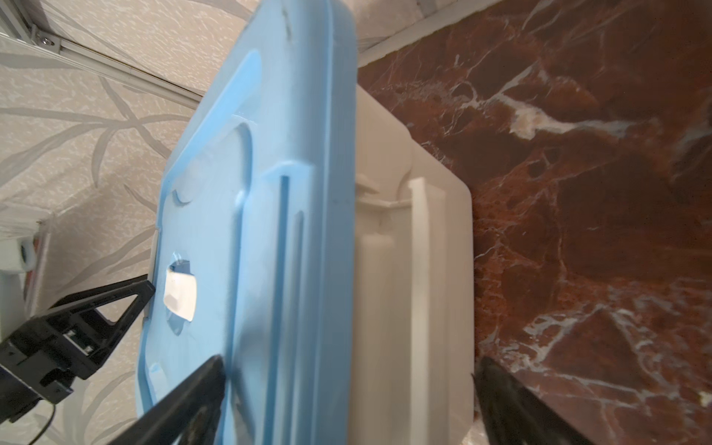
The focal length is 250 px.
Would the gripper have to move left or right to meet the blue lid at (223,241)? left
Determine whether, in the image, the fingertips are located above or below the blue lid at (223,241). below
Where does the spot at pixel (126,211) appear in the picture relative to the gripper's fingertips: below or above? above
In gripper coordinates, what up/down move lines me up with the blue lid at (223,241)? up: 2.9 centimetres
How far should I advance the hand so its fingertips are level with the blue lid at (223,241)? 3.8 centimetres
